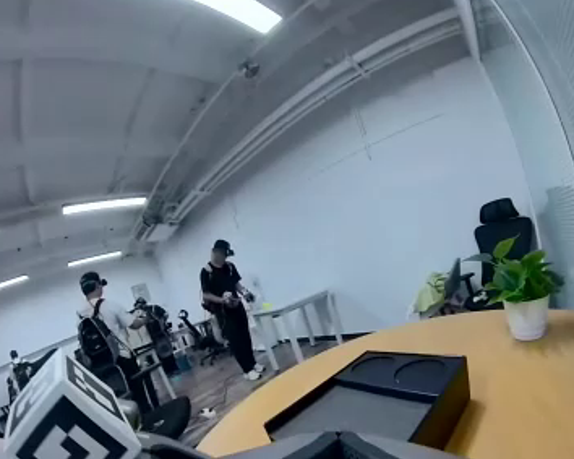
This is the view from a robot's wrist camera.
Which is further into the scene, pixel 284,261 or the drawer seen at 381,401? pixel 284,261
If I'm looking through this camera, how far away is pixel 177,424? about 3.5 ft
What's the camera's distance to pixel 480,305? about 4.3 ft
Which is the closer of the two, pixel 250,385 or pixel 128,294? pixel 250,385
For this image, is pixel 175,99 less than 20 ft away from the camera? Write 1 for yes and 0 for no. 1
